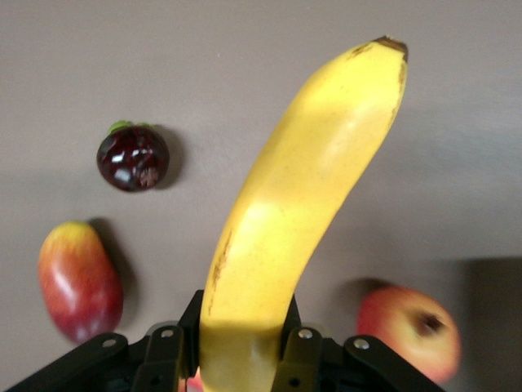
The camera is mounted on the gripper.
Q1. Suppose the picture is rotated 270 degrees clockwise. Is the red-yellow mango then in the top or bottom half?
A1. Bottom.

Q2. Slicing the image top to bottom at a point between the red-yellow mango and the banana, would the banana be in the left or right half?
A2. Right.

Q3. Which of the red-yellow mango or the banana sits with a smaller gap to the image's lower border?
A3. The red-yellow mango.

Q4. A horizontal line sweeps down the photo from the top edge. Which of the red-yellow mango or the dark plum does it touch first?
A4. The dark plum.

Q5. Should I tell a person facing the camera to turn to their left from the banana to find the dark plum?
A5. No.

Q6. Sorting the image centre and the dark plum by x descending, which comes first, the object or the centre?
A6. The centre.

